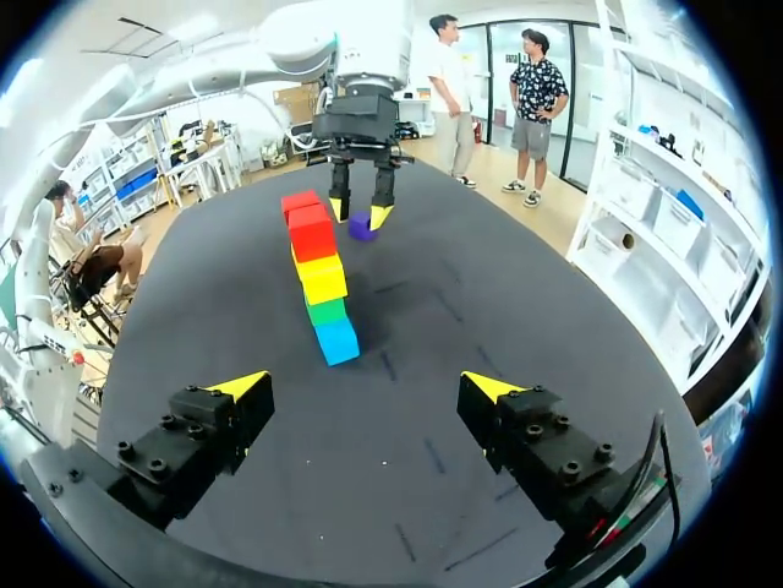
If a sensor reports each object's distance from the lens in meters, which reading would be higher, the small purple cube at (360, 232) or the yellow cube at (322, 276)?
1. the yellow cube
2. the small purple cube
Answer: 2
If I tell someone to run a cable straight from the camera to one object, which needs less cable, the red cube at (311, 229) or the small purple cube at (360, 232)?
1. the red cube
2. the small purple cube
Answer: 1
